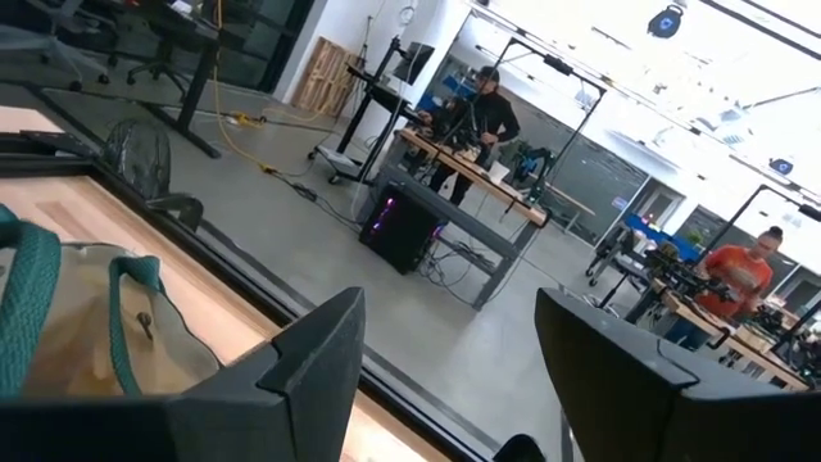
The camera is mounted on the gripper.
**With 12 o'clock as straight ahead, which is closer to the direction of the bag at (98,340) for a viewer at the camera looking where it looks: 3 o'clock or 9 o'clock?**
9 o'clock.

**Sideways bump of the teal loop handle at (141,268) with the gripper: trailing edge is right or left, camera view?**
Right.

